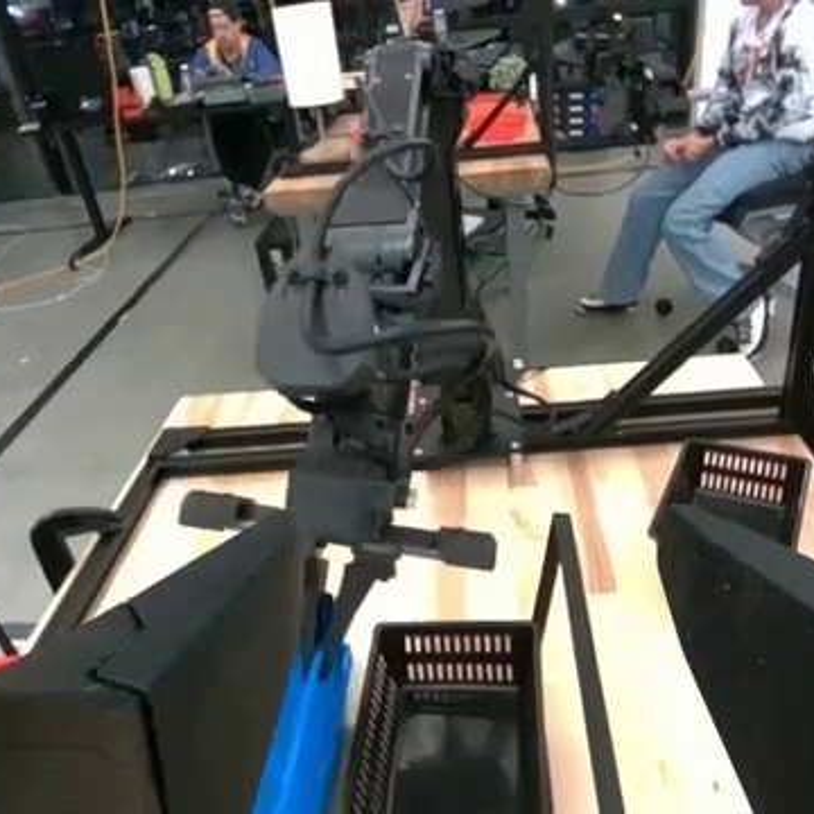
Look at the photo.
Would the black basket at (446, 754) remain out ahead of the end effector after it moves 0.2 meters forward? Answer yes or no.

yes

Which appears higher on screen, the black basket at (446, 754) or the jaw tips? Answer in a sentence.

In the photo, the jaw tips appear higher than the black basket at (446, 754).

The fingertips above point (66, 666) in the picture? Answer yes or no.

Yes.

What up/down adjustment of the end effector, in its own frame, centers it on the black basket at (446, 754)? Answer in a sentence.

In end-effector coordinates, the vertical delta from the gripper's pointing axis to the black basket at (446, 754) is 0.324 meters down.

